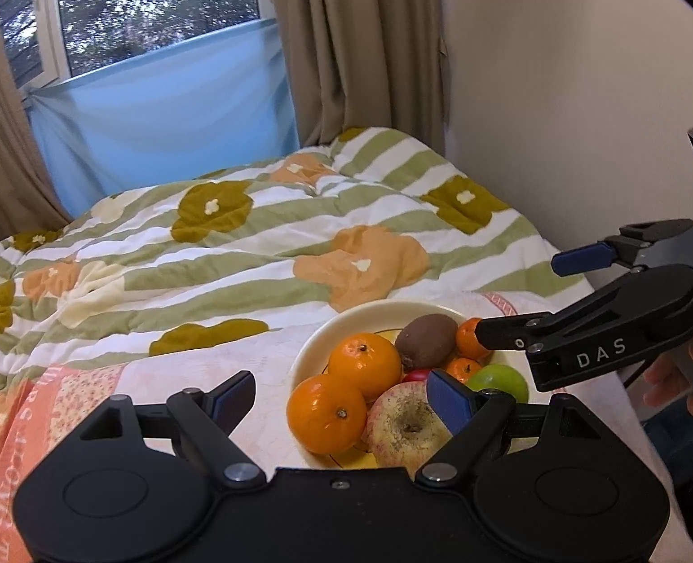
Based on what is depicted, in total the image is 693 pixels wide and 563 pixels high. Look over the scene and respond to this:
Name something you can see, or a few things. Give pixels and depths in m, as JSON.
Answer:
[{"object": "apple", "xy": [408, 426], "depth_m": 0.203}]

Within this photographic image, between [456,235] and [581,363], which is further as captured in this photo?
[456,235]

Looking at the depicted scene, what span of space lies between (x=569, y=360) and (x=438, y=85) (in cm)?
136.5

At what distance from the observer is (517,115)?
88.1cm

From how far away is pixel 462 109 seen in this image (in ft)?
3.741

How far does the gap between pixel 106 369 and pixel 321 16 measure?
112.7 centimetres

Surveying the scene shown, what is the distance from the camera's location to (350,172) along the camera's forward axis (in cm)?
105.9

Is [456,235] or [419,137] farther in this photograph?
[419,137]

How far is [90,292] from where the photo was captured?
69.0 cm

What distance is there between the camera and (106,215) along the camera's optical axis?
3.180 ft

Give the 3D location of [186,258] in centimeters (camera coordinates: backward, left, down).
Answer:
(-74.5, 38.5, -5.8)

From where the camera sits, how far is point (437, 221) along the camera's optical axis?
775mm

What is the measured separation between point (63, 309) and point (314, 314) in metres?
0.690

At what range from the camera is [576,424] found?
7.8 centimetres

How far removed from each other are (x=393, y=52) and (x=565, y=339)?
4.282 ft

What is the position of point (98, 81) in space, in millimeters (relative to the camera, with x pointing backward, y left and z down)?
(-896, 997, -839)

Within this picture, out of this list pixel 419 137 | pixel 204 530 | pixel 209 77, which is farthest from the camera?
pixel 419 137

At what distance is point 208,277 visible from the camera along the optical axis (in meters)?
0.711
